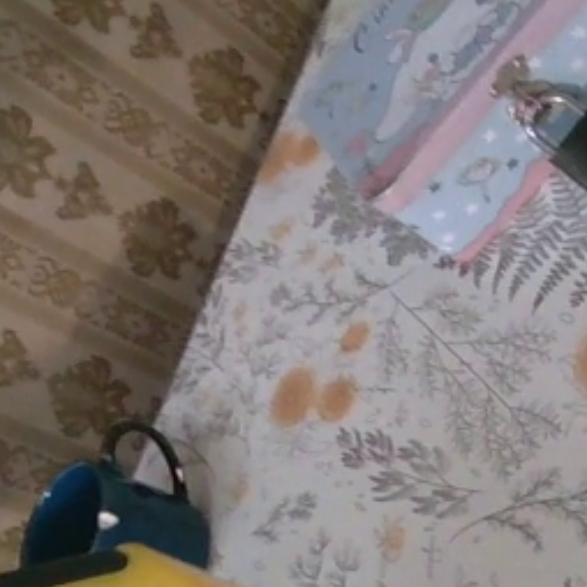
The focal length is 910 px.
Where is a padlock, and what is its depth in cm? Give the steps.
Pixel: (574, 135)
Endpoints: (538, 149), (579, 96)
Size in pixels = sqrt((579 - 538)**2 + (149 - 96)**2) = 67 px
Real size ~ 3.1 cm
Depth = focal length * real size / size in pixels = 910 * 3.1 / 67 = 42.1 cm
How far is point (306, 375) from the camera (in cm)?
55.7
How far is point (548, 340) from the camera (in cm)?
43.0
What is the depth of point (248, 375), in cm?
60.5
